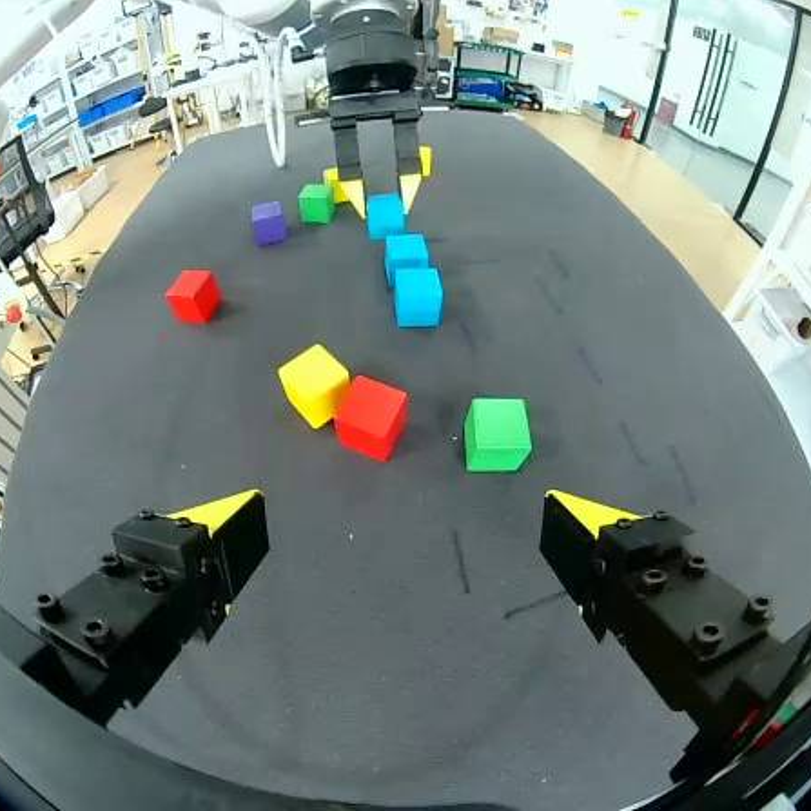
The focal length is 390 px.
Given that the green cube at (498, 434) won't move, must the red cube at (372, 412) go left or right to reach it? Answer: right
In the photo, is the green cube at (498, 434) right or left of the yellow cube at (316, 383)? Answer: right
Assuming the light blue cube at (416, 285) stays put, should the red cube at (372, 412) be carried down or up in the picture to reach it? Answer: up
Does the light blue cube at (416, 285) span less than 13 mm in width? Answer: no
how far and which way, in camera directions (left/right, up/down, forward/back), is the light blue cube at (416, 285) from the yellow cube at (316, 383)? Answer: right by 54 mm; up by 64 mm; forward by 56 mm
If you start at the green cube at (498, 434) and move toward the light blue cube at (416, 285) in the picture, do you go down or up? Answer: up
